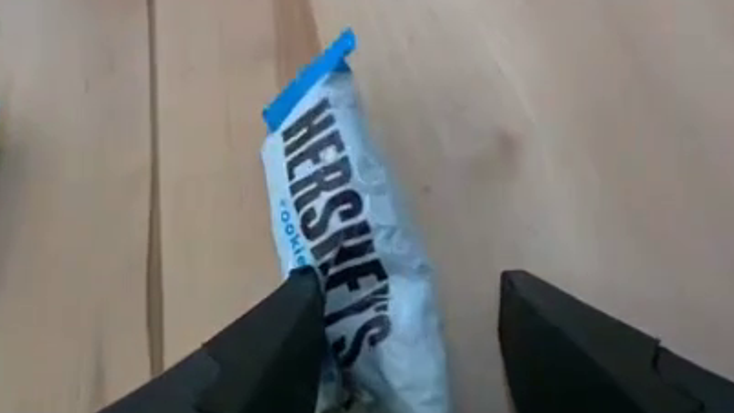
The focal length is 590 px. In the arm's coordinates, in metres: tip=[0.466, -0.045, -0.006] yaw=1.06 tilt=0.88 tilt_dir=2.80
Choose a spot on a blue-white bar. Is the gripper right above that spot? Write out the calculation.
Blue-white bar: at (351, 253)
Spot straight below the gripper: (414, 297)
Error right in the picture ≈ -0.007 m
Error up in the picture ≈ 0.001 m
Picture right, in the arm's axes = (cos(yaw), sin(yaw)) = (cos(1.06), sin(1.06)) = (0.489, 0.872)
Picture up, in the arm's axes = (-sin(yaw), cos(yaw)) = (-0.872, 0.489)
Move = error right · picture right + error up · picture up = -0.007 · (0.489, 0.872) + 0.001 · (-0.872, 0.489) = (-0.004, -0.006) m
New position = tip + move = (0.466, -0.045) + (-0.004, -0.006) = (0.462, -0.051) m
Distance to move = √((-0.004)² + (-0.006)²) = 0.007 m
Lined up (within 0.02 m)? 0.007 < 0.02, so yes
